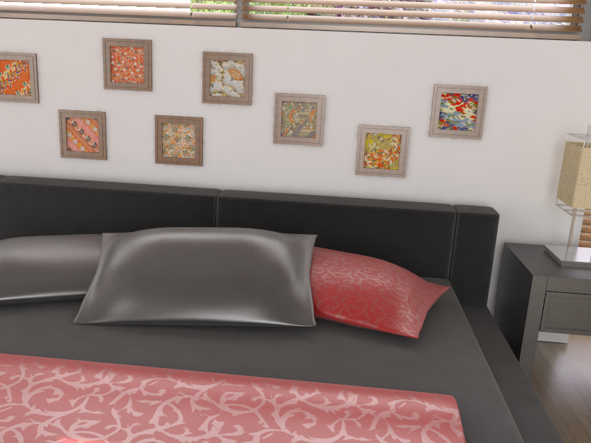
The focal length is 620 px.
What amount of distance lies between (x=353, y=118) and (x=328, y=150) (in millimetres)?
160

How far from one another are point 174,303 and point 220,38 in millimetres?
1149

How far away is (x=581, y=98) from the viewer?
2369 mm

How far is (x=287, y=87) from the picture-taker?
245 centimetres

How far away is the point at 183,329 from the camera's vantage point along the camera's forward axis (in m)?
1.80

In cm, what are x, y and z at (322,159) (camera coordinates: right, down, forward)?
(11, -25, 251)

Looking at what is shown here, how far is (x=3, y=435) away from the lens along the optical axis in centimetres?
121

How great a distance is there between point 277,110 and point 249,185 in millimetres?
331

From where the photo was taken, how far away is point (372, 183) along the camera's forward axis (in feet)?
8.25

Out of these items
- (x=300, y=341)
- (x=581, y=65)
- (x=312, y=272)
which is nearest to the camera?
(x=300, y=341)

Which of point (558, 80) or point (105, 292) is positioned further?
point (558, 80)

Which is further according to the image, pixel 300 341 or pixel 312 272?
pixel 312 272

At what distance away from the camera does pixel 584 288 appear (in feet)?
6.87

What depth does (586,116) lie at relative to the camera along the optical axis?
2.38 m

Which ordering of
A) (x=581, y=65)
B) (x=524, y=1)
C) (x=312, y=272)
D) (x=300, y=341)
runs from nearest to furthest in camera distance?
(x=300, y=341)
(x=312, y=272)
(x=581, y=65)
(x=524, y=1)

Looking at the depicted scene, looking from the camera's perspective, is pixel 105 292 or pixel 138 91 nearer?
pixel 105 292

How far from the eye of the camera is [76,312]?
73.9 inches

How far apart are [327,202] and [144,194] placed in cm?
71

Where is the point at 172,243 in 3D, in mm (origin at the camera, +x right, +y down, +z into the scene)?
(-386, 69, 1914)

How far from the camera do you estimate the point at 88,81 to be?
98.6 inches

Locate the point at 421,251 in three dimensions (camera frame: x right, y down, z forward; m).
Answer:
(0.48, 0.12, 2.37)

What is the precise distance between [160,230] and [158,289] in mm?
253

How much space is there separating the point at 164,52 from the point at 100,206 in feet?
2.18
